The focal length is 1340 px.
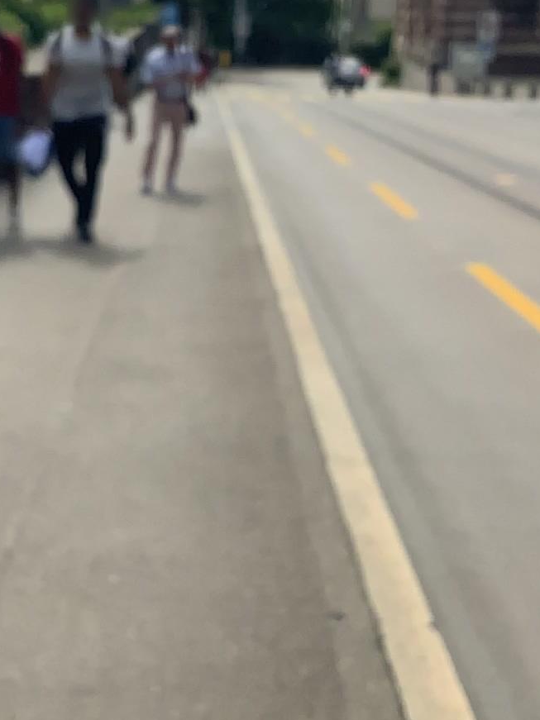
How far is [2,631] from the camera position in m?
3.14

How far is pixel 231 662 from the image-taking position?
3.04 metres

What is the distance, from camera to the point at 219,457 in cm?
441

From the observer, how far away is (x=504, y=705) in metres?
3.12

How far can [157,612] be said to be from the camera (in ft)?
10.7

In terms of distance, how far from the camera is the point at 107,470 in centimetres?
423

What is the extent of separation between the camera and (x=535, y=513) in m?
4.31
